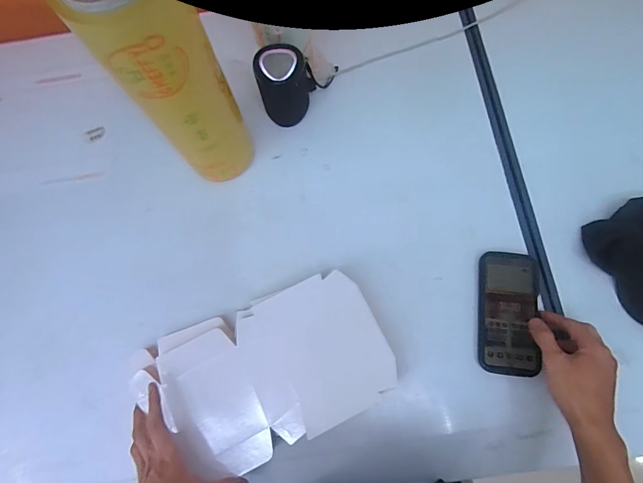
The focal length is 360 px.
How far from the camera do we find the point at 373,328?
477 millimetres

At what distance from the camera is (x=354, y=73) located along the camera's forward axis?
62.7 cm

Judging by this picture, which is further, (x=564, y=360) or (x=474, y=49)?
(x=474, y=49)

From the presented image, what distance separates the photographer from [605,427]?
0.37 m

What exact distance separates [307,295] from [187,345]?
175 millimetres

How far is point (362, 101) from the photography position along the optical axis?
619mm

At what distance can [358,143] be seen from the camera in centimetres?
60.2

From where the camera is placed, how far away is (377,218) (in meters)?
0.56

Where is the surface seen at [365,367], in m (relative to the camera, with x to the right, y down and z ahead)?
(0.058, 0.164, 0.469)

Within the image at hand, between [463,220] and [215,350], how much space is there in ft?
1.35

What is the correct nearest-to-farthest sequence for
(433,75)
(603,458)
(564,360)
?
(603,458) → (564,360) → (433,75)

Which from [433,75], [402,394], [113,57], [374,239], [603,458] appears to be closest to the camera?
[113,57]

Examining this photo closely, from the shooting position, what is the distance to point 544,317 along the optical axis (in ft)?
1.59

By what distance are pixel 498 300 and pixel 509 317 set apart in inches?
1.01

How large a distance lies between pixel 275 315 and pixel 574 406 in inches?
14.20

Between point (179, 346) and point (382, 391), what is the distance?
0.28 meters

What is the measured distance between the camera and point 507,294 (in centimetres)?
50.2

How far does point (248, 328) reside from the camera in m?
0.48

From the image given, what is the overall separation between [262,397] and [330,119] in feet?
1.46

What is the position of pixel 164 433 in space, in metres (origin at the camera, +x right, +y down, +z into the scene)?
(-0.185, 0.227, 0.424)

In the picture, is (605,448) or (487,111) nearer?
(605,448)

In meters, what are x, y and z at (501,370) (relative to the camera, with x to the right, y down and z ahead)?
(0.243, 0.174, 0.486)
